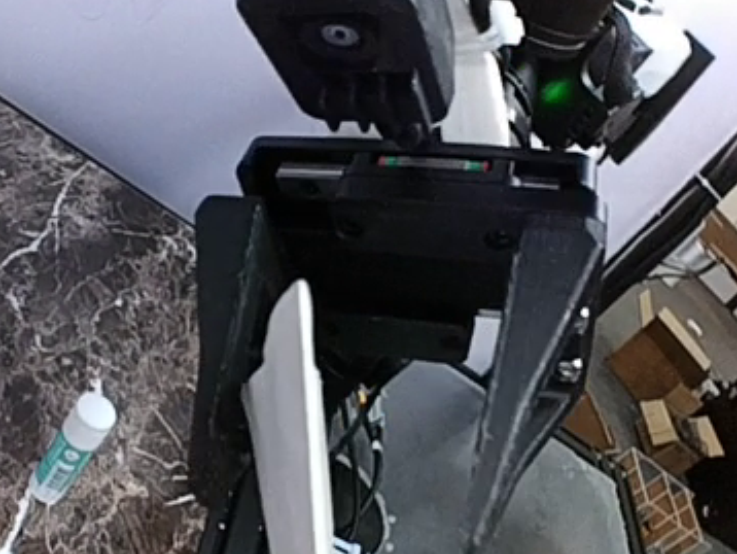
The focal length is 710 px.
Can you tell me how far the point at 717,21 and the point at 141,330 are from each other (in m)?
0.615

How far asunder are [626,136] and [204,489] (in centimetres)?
43.9

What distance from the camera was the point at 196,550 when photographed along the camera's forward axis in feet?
1.418

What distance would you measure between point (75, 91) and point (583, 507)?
755 mm

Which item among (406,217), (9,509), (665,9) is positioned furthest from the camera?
(665,9)

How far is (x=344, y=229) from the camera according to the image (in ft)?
0.632

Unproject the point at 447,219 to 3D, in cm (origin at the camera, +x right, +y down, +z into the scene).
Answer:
(2.0, -1.5, 17.9)

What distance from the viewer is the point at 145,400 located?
19.55 inches

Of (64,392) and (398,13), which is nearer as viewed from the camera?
(398,13)

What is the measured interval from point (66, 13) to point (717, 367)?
3774 mm

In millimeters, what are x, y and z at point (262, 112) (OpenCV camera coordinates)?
(-106, -168, 702)

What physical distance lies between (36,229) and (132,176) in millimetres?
214

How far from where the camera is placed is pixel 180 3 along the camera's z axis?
0.649 meters

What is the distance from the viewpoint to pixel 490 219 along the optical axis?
17.5 centimetres

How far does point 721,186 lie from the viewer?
68.7cm

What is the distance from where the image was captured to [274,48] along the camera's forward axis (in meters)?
0.143

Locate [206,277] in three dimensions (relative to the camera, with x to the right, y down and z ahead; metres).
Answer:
(-0.042, 0.000, 0.179)

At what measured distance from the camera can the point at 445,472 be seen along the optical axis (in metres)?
0.674

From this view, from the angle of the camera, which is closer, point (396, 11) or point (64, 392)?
point (396, 11)

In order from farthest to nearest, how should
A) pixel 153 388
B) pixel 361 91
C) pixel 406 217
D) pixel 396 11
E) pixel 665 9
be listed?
pixel 665 9 → pixel 153 388 → pixel 406 217 → pixel 361 91 → pixel 396 11

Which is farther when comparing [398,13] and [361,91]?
[361,91]

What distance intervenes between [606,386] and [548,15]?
11.217 feet

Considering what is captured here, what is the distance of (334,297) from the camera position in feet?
0.718
